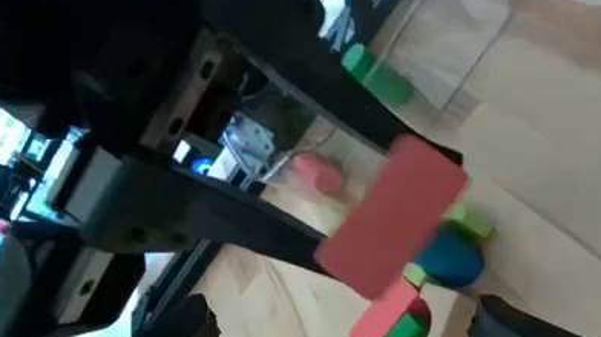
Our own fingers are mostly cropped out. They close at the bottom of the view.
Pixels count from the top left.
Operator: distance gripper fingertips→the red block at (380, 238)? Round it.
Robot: about 1 in
